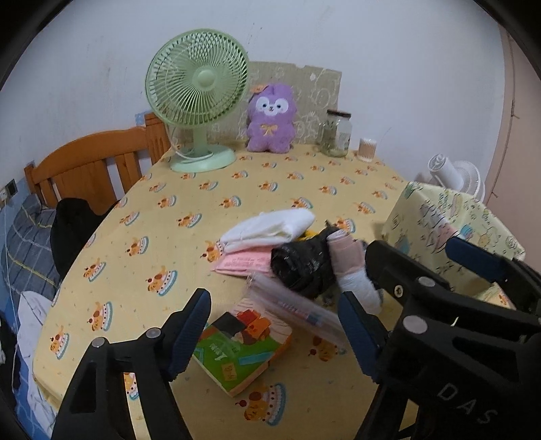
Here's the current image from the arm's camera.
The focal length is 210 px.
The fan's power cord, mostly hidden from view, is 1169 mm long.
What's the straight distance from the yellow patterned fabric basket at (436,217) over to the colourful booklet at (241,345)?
About 218 mm
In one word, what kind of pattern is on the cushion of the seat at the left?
Plaid
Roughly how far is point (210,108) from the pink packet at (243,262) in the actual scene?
About 321 mm
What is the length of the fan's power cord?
The fan's power cord is 1169 mm long.
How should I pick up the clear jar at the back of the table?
Gently, gripping around its sides.
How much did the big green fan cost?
Can't tell from the photo.
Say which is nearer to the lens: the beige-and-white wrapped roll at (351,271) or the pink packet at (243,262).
The beige-and-white wrapped roll
